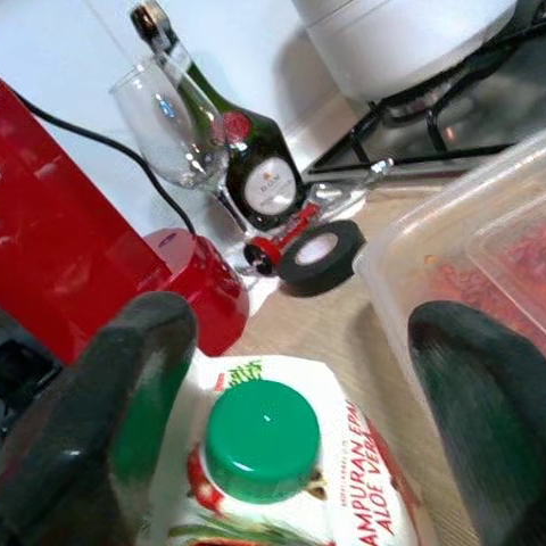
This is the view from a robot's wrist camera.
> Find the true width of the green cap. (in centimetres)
around 2.5 cm
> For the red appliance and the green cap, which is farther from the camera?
the red appliance
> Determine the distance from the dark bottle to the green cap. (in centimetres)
around 38.3 cm
